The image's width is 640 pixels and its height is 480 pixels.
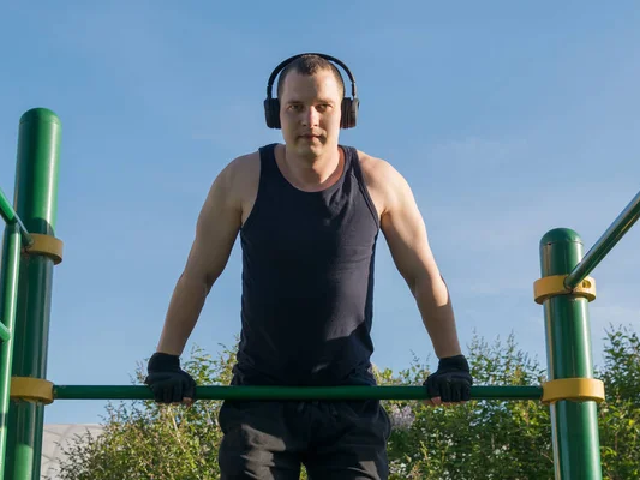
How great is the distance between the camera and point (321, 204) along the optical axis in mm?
2690

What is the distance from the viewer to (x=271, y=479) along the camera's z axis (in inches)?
100

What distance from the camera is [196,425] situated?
11060mm

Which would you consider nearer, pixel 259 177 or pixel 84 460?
pixel 259 177

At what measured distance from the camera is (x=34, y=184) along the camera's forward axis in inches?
115

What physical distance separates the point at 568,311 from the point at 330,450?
2.68 feet

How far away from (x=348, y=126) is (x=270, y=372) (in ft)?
2.35

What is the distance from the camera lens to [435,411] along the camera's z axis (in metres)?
12.1

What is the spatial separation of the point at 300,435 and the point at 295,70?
0.96 m

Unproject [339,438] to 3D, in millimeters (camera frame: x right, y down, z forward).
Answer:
(49, 508, 2622)

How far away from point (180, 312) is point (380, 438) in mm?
625

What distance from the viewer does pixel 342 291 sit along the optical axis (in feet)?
8.76

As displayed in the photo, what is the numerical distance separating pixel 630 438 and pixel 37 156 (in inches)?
362

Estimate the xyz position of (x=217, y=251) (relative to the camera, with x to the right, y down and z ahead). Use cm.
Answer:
(-28, 3, 278)

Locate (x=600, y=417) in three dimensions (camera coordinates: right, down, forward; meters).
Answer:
(2.99, 1.89, 10.95)

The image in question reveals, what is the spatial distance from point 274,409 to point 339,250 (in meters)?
0.44

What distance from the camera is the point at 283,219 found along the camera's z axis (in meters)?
2.67

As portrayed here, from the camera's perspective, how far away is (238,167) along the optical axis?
2778 millimetres

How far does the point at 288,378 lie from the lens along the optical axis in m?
2.66
